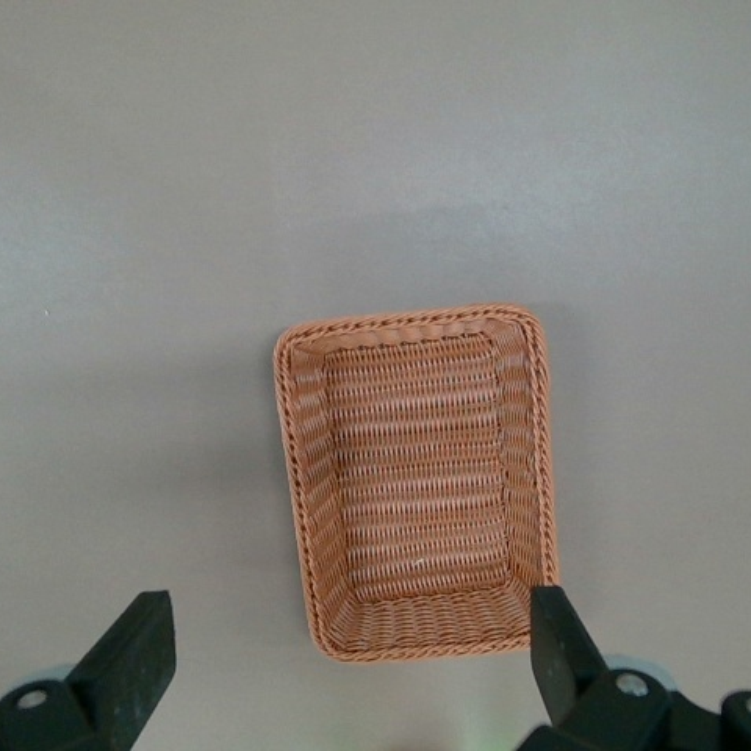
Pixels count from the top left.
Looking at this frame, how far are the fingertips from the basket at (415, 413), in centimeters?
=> About 44.6 cm straight-line.
